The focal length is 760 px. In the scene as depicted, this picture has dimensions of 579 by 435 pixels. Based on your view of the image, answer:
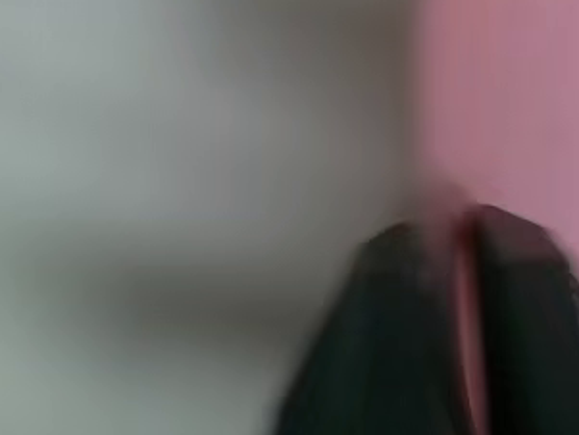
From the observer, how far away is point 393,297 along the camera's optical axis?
0.072 metres

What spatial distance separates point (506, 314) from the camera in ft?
0.233

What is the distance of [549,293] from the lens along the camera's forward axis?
0.072 metres

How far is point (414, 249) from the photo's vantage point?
0.080m

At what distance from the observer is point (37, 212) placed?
0.126 m

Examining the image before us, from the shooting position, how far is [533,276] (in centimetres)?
7.4

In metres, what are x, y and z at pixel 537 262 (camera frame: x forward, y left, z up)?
(0.076, -0.025, -0.005)

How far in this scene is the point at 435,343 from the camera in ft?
0.228

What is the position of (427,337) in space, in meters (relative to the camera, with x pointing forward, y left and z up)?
(0.069, -0.013, -0.011)

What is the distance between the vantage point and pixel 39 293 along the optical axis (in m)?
0.123

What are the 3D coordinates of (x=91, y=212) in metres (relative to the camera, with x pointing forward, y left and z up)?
(0.125, 0.031, 0.001)

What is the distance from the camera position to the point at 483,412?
2.84 inches
